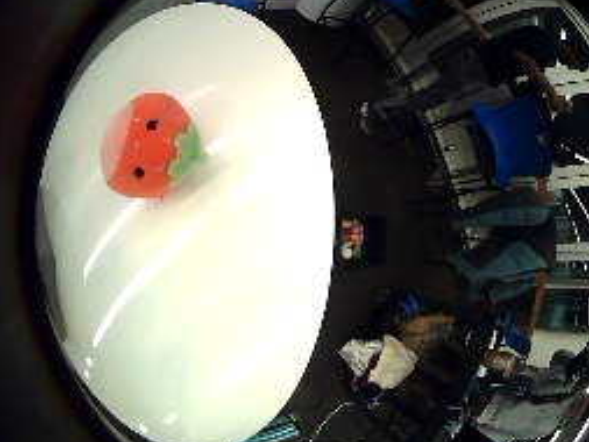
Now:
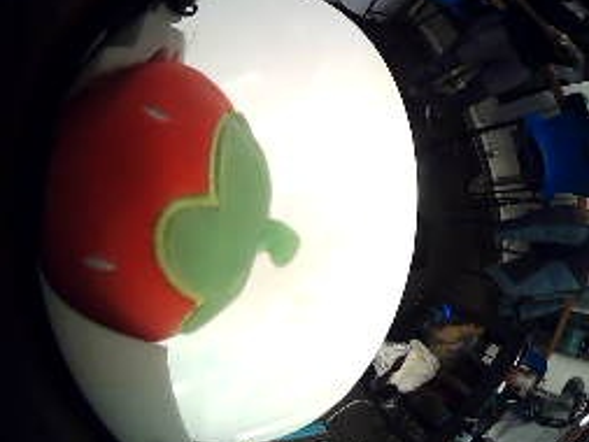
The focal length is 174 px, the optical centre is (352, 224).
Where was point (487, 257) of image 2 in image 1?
[448, 246]
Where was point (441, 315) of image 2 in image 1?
[408, 308]
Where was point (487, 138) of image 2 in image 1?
[441, 132]
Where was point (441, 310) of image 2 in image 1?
[407, 303]
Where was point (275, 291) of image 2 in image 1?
[203, 291]
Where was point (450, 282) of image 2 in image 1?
[416, 275]
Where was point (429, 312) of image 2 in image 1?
[397, 307]
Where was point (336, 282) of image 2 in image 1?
[255, 280]
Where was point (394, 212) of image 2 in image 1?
[307, 210]
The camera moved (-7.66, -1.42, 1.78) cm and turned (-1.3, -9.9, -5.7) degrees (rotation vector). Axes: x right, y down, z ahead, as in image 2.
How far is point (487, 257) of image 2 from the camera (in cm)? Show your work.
In image 1: (448, 246)
Lens distortion: too large to triangulate
Depth by eye ≈ 165.3 cm
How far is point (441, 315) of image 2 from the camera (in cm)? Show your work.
In image 1: (408, 308)
Lens distortion: too large to triangulate
Depth by eye ≈ 91.1 cm
